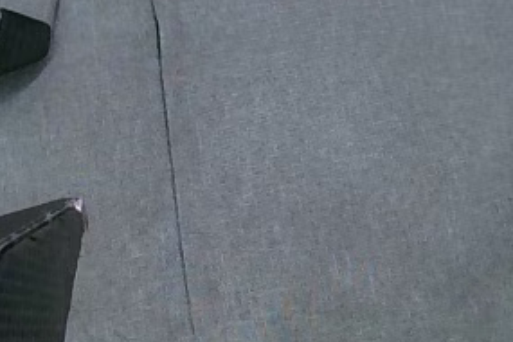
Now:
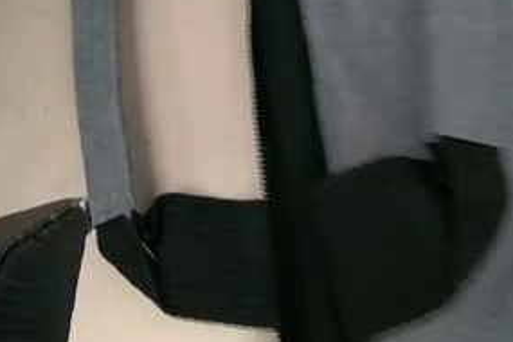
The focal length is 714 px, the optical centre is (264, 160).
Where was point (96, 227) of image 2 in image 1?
out of view
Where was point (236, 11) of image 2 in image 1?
out of view
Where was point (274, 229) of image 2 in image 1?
out of view
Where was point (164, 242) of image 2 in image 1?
out of view
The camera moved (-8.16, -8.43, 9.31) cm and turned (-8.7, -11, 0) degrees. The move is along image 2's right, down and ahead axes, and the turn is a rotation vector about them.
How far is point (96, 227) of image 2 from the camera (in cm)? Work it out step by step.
Same point in image 1: out of view, so can't triangulate
Depth ≈ 18.7 cm
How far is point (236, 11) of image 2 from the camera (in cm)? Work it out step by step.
Same point in image 1: out of view, so can't triangulate
Depth ≈ 20.8 cm
